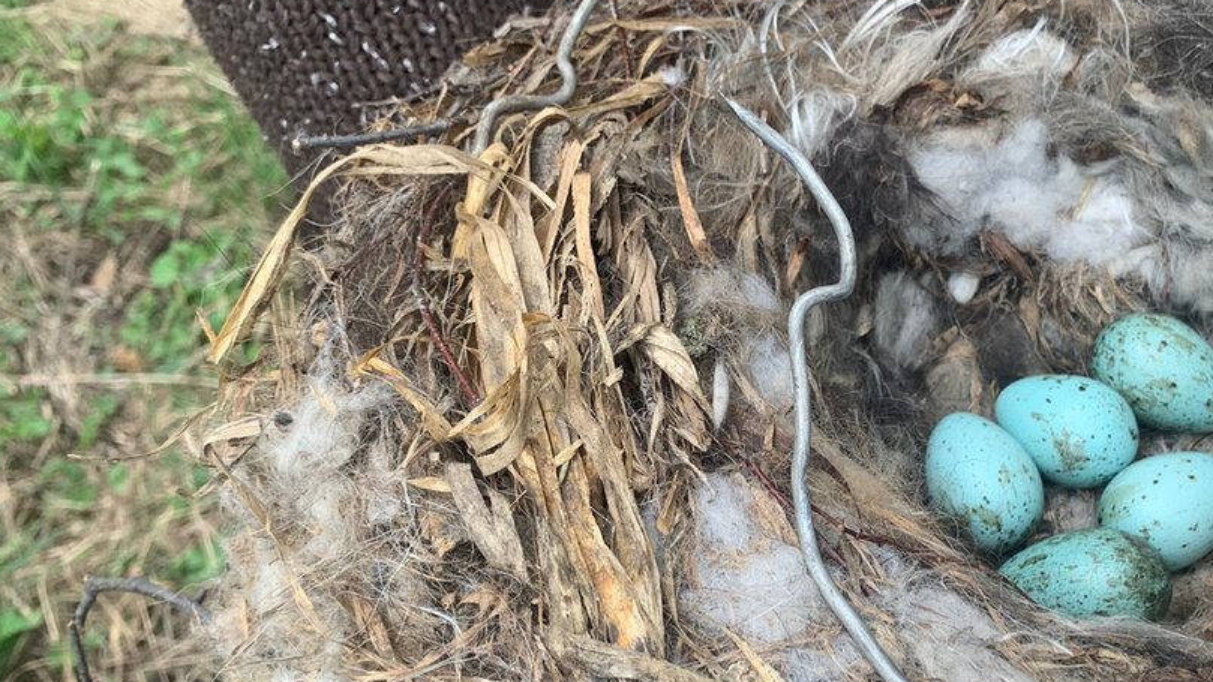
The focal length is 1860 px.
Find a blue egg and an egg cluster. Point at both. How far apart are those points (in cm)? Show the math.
Blue egg: pixel (1092, 576), depth ≈ 45.4 cm
Egg cluster: pixel (1096, 457), depth ≈ 49.3 cm
Gap in the image plane ≈ 3.0 cm
Depth gap = 49.3 − 45.4 = 3.9 cm
Total distance = √(gap in the image plane² + depth gap²) = √(3.0² + 3.9²) = 4.9 cm
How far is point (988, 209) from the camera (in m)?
0.507
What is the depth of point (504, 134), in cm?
44.9
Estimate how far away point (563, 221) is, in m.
0.435
